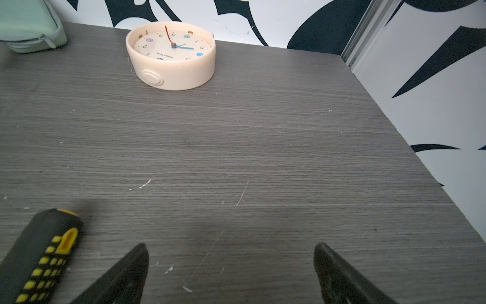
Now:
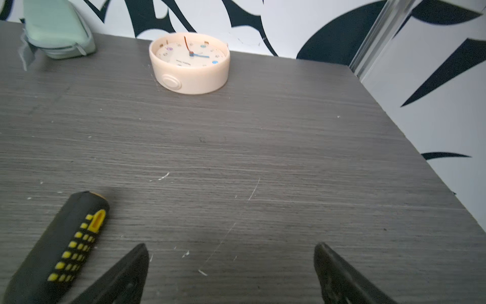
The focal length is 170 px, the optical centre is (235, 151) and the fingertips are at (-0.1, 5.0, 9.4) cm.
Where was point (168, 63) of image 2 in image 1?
[147, 57]
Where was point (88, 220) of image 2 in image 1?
[56, 242]
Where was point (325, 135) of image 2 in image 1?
[316, 131]
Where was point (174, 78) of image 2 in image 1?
[155, 74]
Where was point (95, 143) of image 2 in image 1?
[67, 149]
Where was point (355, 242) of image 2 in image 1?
[346, 245]
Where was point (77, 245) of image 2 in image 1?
[42, 272]
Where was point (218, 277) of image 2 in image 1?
[204, 292]
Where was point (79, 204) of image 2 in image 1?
[44, 224]
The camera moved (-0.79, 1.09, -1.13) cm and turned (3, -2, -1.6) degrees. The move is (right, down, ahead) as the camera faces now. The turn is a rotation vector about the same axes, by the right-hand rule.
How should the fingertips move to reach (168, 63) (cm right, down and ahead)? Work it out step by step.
Same point in image 1: (147, 57)
Lens distortion: small
With the camera's turn undone = (147, 57) rotated by (-3, 2, 1.6) degrees = (159, 68)
Disparity in x = 159 - 168 = -9 px, too small to triangulate
Depth ~ 22.9 cm
Right of the camera ~ -9.0 cm
Down from the camera ~ -11.2 cm
Offset = (right, down, depth) - fingertips = (-9.0, -11.2, 22.9) - (-0.1, 5.0, 9.4) = (-8.9, -16.2, 13.5) cm
Is that point where the fingertips would close? no
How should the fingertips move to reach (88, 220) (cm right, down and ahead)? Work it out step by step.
Same point in image 1: (56, 242)
Lens distortion: small
With the camera's turn undone = (56, 242) rotated by (-3, 2, 1.6) degrees = (61, 245)
Disparity in x = 61 - 88 = -27 px
Pixels from centre = 61 - 235 = -174 px
Depth = (focal length * move right - pixels from centre * move ahead) / disparity = (170 * (-0.79) - (-174) * (-1.13)) / (-27) = (-134.3 - 196.62) / (-27) = -330.92 / (-27) = 12.3 cm
Right of the camera ~ -10.6 cm
Down from the camera ~ 4.6 cm
Offset = (right, down, depth) - fingertips = (-10.6, 4.6, 12.3) - (-0.1, 5.0, 9.4) = (-10.5, -0.4, 2.9) cm
Is that point where the fingertips would close? no
